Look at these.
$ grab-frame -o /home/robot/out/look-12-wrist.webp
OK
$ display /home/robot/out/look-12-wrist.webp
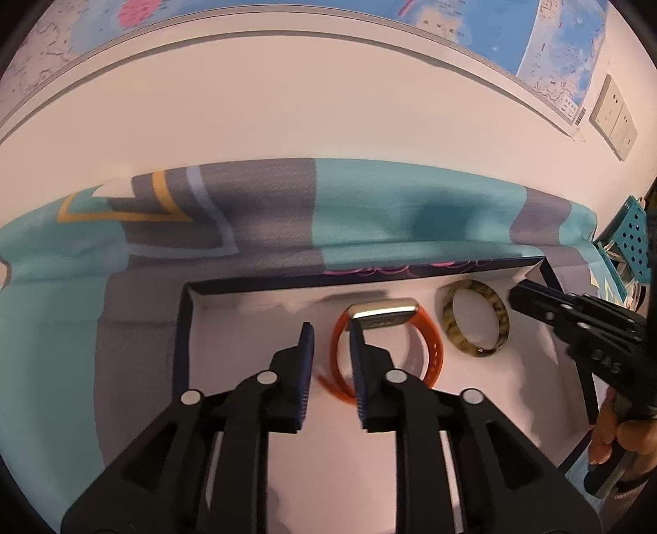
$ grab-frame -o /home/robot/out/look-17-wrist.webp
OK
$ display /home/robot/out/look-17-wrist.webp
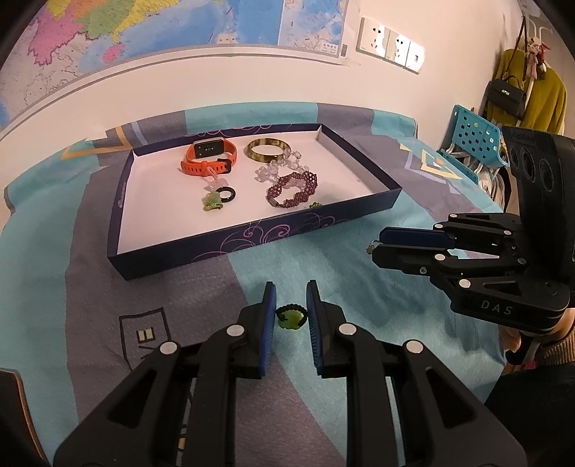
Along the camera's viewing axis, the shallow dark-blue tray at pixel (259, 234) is 6.9 inches out.
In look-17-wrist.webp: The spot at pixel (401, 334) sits 5.7 inches from the camera.
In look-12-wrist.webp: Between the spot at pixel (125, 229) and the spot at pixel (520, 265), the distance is 13.9 inches.
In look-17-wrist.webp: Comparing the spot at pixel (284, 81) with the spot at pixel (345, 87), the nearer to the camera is the spot at pixel (284, 81).
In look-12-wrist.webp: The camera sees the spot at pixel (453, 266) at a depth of 6.2 inches.
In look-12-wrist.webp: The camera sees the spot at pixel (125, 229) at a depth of 6.4 inches.
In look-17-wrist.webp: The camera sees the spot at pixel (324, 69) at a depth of 13.8 inches.
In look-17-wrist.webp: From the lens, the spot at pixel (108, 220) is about 7.0 inches away.
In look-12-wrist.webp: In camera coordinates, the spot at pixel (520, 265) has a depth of 7.2 inches.
